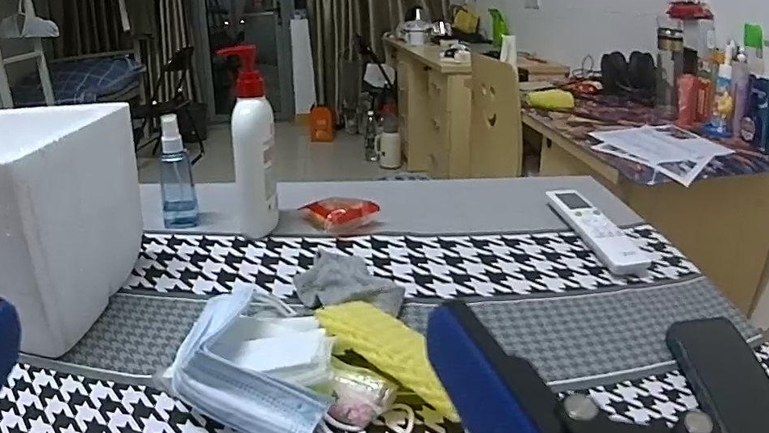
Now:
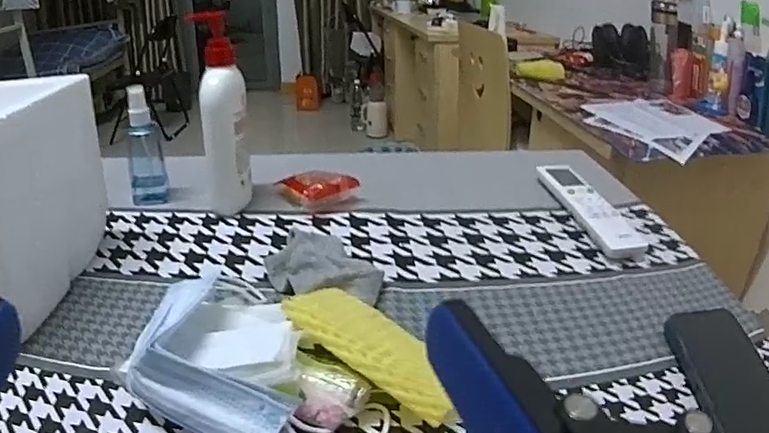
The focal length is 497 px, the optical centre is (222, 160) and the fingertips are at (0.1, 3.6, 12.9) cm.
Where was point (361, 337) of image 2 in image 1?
[387, 342]
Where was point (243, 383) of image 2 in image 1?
[283, 383]
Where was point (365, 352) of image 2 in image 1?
[392, 355]
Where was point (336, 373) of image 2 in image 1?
[365, 375]
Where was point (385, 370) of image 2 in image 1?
[410, 370]
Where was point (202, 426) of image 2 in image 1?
[244, 423]
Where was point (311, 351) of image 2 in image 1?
[343, 357]
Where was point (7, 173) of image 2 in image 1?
[57, 193]
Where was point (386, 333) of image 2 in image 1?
[408, 340]
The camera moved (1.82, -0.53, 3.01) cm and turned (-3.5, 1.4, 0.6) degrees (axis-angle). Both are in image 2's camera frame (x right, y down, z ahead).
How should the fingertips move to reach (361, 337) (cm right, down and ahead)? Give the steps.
Match in image 1: (387, 342)
Lens distortion: too large to triangulate
Estimated depth ≈ 25.8 cm
Right of the camera ≈ 7.8 cm
Down from the camera ≈ 9.9 cm
Offset = (right, down, depth) − fingertips = (7.8, 9.9, 25.8) − (0.1, 3.6, 12.9) = (7.7, 6.3, 12.9) cm
Between the fingers? no
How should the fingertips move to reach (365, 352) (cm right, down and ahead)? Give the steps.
Match in image 1: (392, 355)
Lens distortion: too large to triangulate
Estimated depth ≈ 24.0 cm
Right of the camera ≈ 7.6 cm
Down from the camera ≈ 10.1 cm
Offset = (right, down, depth) − fingertips = (7.6, 10.1, 24.0) − (0.1, 3.6, 12.9) = (7.5, 6.5, 11.1) cm
Between the fingers? no
